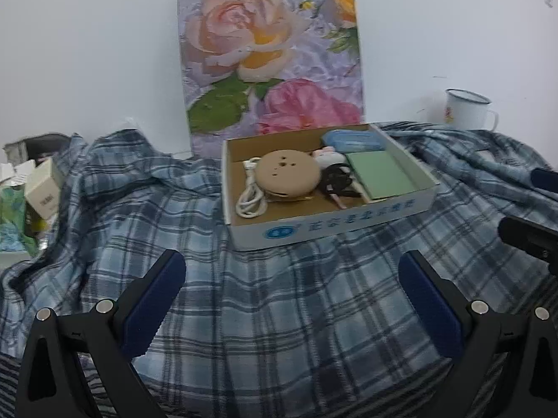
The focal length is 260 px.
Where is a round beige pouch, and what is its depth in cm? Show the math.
Pixel: (286, 177)
Opposite edges: (254, 173), (320, 173)
Apparent span = 320 - 254 = 66 px
Physical span ~ 7.7 cm
Distance = focal length * physical span / apparent span = 260 * 7.7 / 66 = 30.3 cm
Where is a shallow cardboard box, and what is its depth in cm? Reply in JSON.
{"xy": [330, 225], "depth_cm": 24.5}
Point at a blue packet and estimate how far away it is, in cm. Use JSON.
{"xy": [353, 140], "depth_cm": 35.9}
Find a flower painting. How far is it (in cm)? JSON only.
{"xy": [272, 62], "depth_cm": 37.2}
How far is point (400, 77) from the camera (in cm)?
48.4
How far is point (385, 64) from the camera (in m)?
0.46
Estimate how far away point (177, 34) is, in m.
0.35
